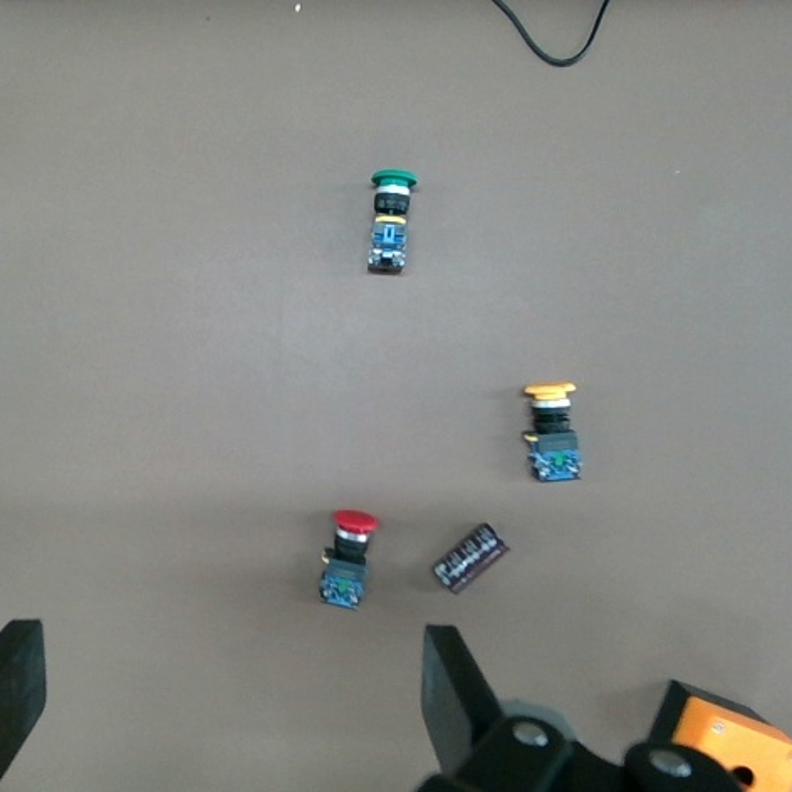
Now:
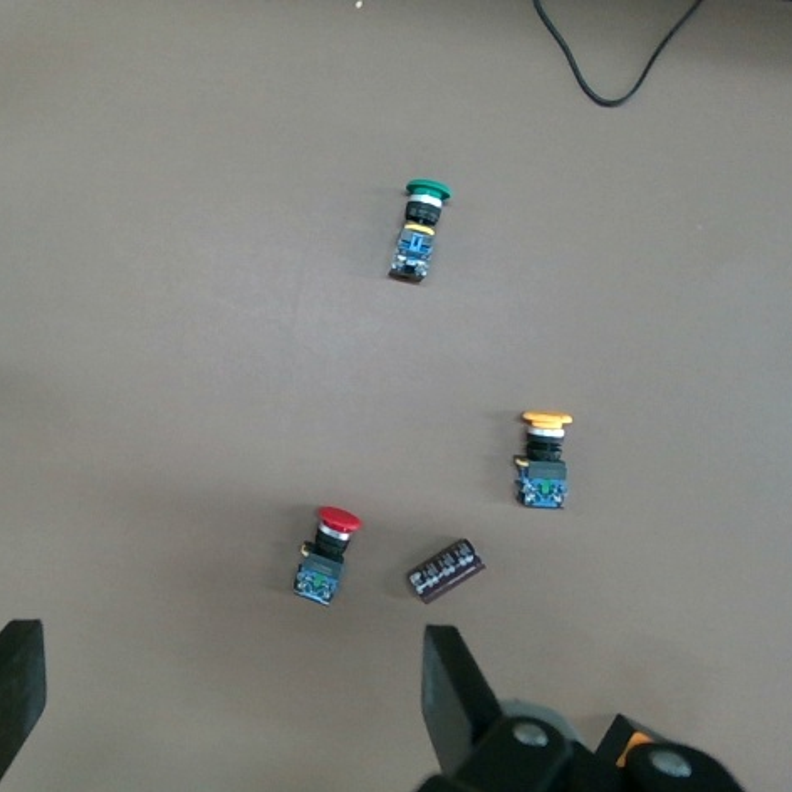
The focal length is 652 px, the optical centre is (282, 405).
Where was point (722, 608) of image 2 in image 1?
[762, 557]
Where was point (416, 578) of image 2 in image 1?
[442, 569]
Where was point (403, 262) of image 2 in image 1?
[379, 255]
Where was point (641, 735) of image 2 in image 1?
[697, 699]
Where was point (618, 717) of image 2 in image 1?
[671, 683]
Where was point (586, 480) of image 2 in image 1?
[600, 446]
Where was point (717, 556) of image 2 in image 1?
[748, 504]
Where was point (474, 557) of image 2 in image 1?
[496, 541]
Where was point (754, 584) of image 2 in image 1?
out of view
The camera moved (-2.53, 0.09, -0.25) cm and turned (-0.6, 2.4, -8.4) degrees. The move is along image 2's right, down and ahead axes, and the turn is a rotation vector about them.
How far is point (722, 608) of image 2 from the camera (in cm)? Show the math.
Match in image 1: (762, 557)
Lens distortion: small
With the camera's turn undone = (762, 557) rotated by (0.6, -2.4, 8.4) degrees = (694, 610)
Parallax in x = 694 - 722 = -28 px
Pixels from centre = 694 - 282 = 412 px
Depth = (focal length * move right - pixels from centre * move ahead) / parallax = (652 * (-2.53) - 412 * (-0.25)) / (-28) = (-1649.56 - (-103)) / (-28) = -1546.56 / (-28) = 55.2 cm
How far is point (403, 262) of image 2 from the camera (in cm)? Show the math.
Match in image 1: (379, 255)
Lens distortion: small
With the camera's turn undone = (379, 255) rotated by (0.6, -2.4, 8.4) degrees = (373, 262)
Parallax in x = 373 - 403 = -30 px
Pixels from centre = 373 - 282 = 91 px
Depth = (focal length * move right - pixels from centre * move ahead) / parallax = (652 * (-2.53) - 91 * (-0.25)) / (-30) = (-1649.56 - (-22.75)) / (-30) = -1626.81 / (-30) = 54.2 cm
